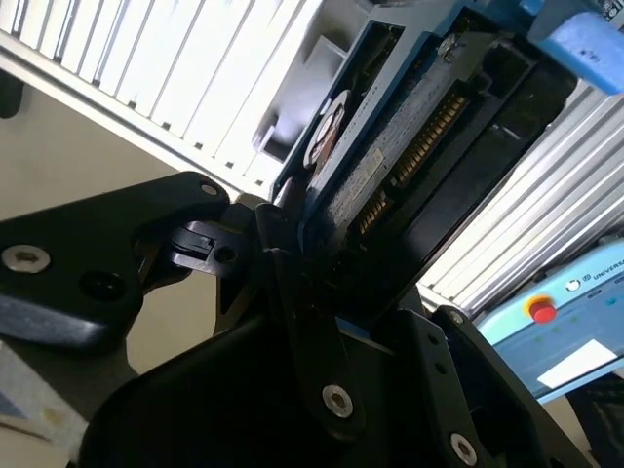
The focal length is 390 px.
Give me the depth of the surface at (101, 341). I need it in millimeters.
The camera is 63 millimetres from the surface at (101, 341).

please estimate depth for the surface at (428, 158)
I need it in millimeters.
Approximately 98 millimetres.

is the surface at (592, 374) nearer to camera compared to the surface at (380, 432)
No.

